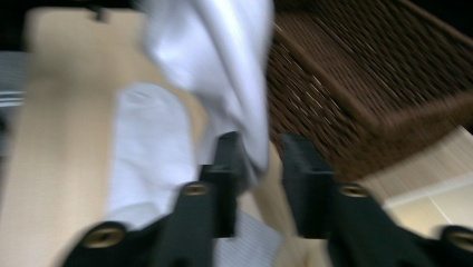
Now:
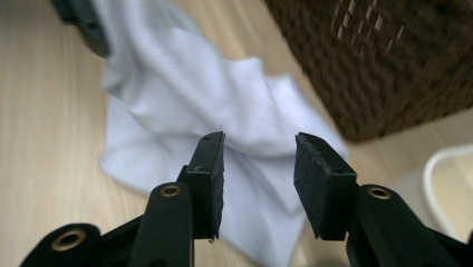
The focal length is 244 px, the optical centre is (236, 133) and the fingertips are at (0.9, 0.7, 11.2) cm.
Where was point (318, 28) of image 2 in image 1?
[281, 105]
